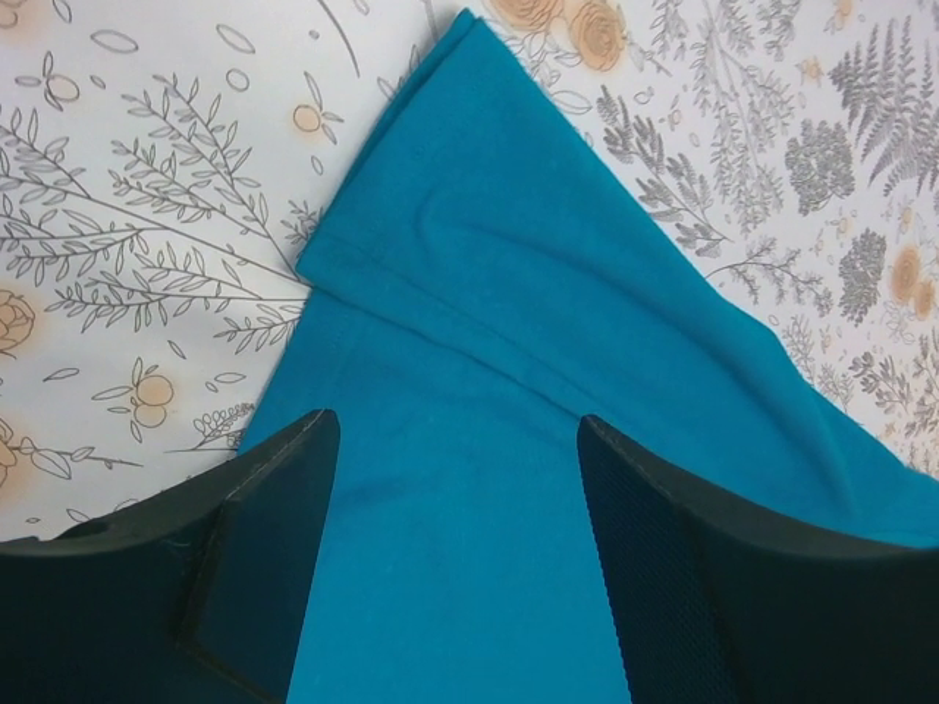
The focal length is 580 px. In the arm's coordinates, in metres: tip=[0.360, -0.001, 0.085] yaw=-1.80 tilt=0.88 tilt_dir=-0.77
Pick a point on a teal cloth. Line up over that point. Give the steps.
Teal cloth: pixel (501, 299)
Spot straight below the gripper: (356, 383)
Error right in the picture: about 0.060 m
Error up in the picture: about 0.028 m
Picture right, in the arm's axes = (cos(yaw), sin(yaw)) = (cos(-1.80), sin(-1.80)) = (-0.227, -0.974)
Picture up, in the arm's axes = (-sin(yaw), cos(yaw)) = (0.974, -0.227)
Move = error right * picture right + error up * picture up = 0.060 * (-0.227, -0.974) + 0.028 * (0.974, -0.227) = (0.014, -0.065) m
Goal = tip + move = (0.360, -0.001) + (0.014, -0.065) = (0.374, -0.066) m
Length of the move = sqrt(0.014^2 + (-0.065)^2) = 0.066 m
Lined up before moving (within 0.02 m)? 0.066 >= 0.02, so no
